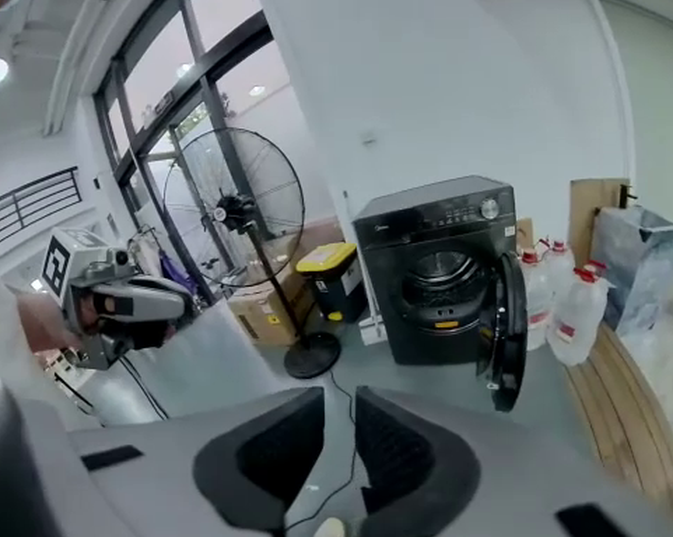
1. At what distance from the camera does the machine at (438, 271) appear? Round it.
99 centimetres.
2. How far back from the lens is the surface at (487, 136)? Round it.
105 centimetres.
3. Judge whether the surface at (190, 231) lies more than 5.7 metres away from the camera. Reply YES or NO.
NO.
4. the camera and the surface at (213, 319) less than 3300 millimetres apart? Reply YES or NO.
YES.
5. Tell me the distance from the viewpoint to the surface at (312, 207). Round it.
196 centimetres.
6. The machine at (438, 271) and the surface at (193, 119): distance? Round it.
285 centimetres.
